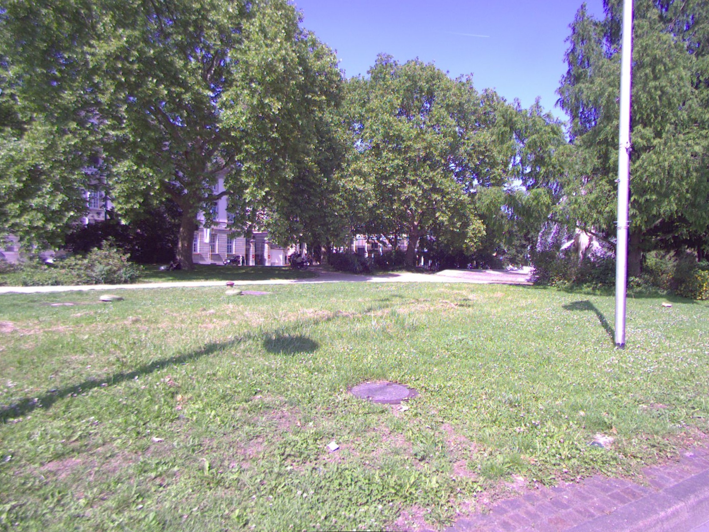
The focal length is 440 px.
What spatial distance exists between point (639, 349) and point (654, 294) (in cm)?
1258

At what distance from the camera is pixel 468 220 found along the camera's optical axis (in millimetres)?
39098

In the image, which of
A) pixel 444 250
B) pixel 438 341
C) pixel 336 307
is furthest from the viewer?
pixel 444 250

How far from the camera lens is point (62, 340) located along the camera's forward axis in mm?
4698

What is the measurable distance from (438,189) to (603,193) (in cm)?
2122

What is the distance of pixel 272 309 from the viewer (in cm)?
720

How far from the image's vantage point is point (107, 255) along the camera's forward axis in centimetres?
2052

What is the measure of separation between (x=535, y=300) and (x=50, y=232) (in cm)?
1977

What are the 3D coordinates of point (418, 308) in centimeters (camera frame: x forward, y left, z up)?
(887, -130, -83)

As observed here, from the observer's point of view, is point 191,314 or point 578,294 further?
point 578,294

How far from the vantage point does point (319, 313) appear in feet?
24.7

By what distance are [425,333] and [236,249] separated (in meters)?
67.7

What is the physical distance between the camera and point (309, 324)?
6202mm

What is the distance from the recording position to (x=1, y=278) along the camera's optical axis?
16.9 metres

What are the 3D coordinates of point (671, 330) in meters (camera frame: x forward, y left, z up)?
(8.06, -5.94, -1.17)

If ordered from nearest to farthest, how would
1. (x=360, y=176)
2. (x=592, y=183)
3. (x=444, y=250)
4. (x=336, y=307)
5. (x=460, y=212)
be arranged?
(x=336, y=307) < (x=592, y=183) < (x=360, y=176) < (x=460, y=212) < (x=444, y=250)

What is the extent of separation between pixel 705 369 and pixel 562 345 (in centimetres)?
167

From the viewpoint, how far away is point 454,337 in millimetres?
6145

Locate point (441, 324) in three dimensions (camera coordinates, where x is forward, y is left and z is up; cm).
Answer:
(738, -147, -95)

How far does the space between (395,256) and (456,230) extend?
24.6 feet

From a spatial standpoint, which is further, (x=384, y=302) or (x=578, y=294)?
(x=578, y=294)

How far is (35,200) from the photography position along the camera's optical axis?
738 inches

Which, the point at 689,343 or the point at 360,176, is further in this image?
the point at 360,176
